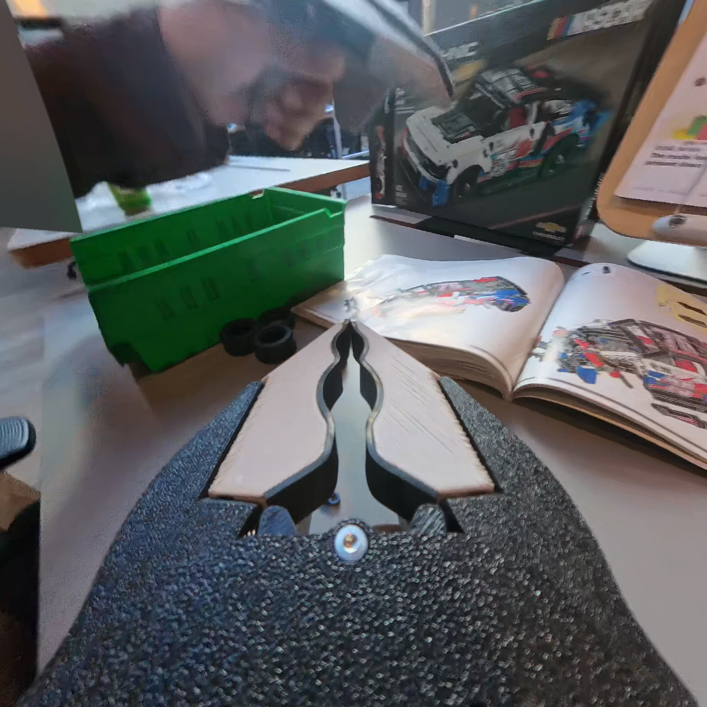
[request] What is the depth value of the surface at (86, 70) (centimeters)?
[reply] 19.6 cm
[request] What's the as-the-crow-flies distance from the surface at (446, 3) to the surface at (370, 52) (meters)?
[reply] 7.055 m
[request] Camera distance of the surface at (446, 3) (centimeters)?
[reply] 462.5 cm
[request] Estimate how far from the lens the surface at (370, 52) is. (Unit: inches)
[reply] 6.8 in
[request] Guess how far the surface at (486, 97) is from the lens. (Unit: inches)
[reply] 17.2 in
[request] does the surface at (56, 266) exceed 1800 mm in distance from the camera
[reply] Yes
